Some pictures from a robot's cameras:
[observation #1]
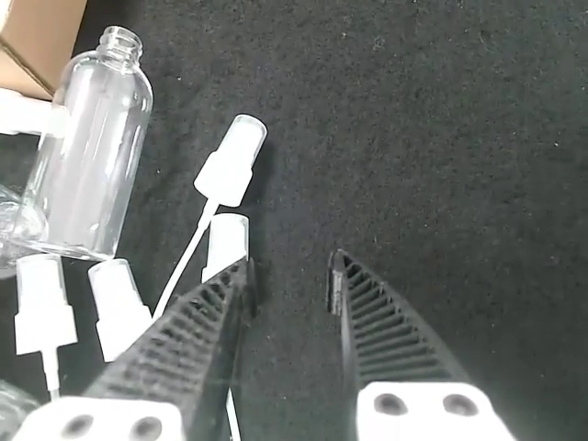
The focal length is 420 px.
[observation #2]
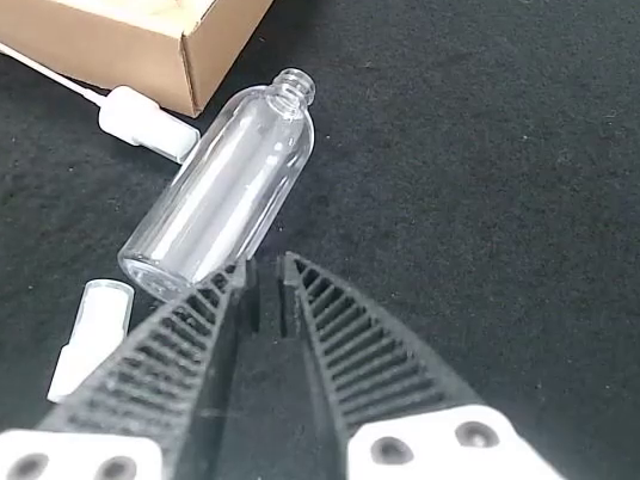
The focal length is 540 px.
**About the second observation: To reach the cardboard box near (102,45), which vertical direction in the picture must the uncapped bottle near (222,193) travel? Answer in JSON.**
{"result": "up"}

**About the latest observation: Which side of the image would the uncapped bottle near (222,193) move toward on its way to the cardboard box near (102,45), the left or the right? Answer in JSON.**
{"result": "left"}

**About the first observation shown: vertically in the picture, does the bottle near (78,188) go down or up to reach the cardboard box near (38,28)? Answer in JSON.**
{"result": "up"}

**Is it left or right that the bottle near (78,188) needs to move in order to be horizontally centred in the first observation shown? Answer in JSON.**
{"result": "right"}

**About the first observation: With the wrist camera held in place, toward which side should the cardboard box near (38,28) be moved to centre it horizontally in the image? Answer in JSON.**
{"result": "right"}

